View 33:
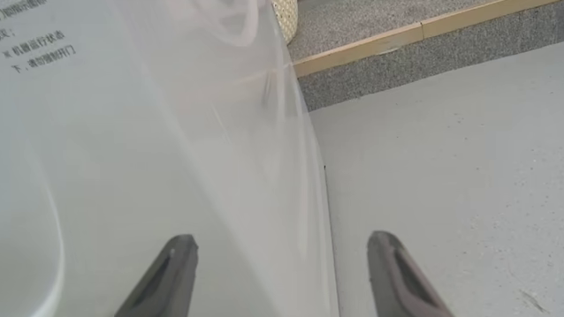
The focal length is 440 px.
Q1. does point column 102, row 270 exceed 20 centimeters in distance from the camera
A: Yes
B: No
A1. A

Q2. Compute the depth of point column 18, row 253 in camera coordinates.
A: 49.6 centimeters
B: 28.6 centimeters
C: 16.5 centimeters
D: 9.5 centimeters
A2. B

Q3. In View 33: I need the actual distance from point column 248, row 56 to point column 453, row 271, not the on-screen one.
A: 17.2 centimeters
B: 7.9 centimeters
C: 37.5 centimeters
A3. C

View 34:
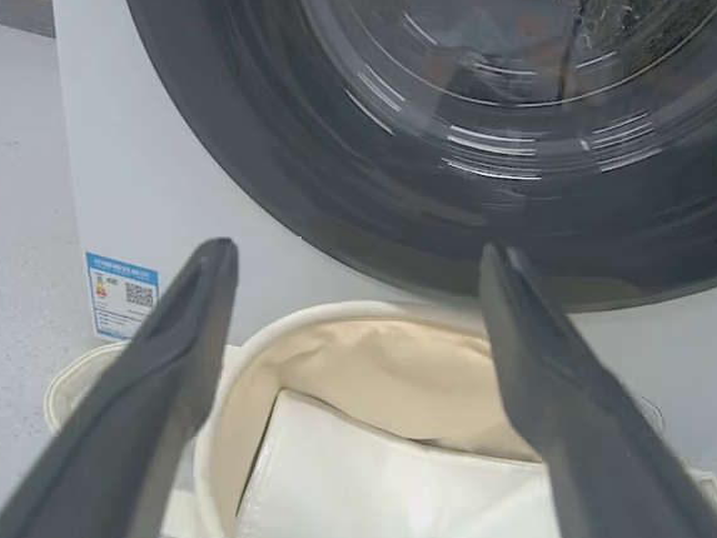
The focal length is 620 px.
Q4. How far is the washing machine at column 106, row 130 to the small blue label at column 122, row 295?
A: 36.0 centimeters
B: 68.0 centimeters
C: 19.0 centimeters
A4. C

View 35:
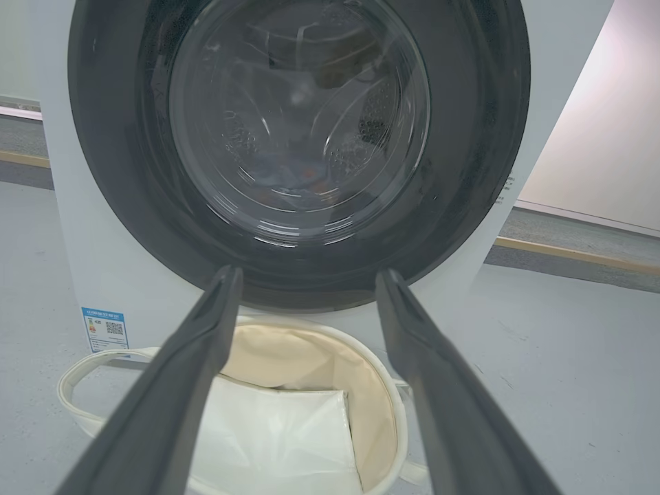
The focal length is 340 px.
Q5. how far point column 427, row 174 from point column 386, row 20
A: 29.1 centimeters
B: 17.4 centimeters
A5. B

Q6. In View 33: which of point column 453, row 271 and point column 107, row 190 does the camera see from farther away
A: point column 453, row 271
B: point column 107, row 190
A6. A

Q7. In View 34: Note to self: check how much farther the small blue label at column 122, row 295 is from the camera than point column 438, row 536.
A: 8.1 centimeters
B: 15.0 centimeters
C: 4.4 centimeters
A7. A

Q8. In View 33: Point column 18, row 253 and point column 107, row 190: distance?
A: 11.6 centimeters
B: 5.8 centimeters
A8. A

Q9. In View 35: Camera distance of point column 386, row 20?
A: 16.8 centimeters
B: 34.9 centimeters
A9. B

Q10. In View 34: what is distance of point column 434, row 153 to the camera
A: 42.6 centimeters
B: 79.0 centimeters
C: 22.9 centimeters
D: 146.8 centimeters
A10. A

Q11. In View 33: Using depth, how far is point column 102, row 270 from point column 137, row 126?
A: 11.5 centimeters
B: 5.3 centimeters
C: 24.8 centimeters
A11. A

